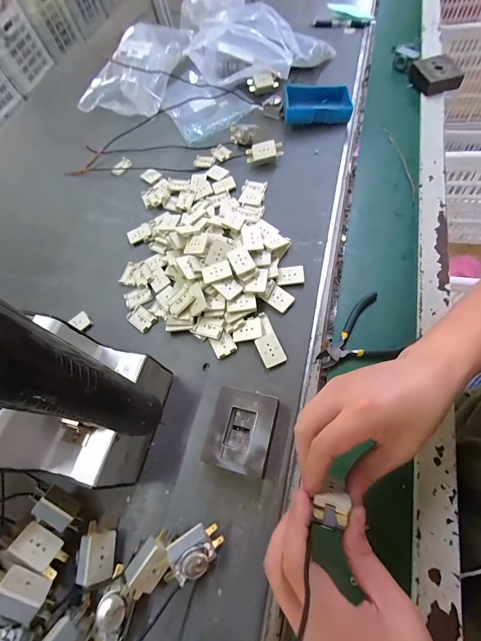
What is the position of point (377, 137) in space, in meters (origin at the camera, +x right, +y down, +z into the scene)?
(0.252, -0.336, 0.548)

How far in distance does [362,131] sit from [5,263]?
27.48 inches

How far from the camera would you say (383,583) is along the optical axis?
188 mm

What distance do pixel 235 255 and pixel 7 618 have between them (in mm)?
403

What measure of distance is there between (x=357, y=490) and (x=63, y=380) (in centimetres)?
21.0

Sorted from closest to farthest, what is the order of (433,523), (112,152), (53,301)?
(433,523) → (53,301) → (112,152)

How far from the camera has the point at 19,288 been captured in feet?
1.548

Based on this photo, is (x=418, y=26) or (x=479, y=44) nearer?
(x=418, y=26)

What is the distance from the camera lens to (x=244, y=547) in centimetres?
28.8

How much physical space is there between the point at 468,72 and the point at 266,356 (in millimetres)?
1270

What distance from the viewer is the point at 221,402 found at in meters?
0.326

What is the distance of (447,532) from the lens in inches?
11.42

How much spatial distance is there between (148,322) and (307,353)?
21.9cm

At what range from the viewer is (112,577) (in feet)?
0.906

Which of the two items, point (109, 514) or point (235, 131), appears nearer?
point (109, 514)

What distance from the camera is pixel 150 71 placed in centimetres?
61.1

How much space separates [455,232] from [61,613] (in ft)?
3.649

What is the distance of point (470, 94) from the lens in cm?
102.0

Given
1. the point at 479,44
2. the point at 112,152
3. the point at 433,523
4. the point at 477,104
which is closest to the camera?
the point at 433,523

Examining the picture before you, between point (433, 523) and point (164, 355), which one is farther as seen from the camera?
point (164, 355)

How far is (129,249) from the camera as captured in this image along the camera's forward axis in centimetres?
48.0

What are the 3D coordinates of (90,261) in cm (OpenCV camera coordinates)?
(-24.2, -9.5, 48.1)

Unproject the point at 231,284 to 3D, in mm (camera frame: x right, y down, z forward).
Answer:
(-12, -46, 385)
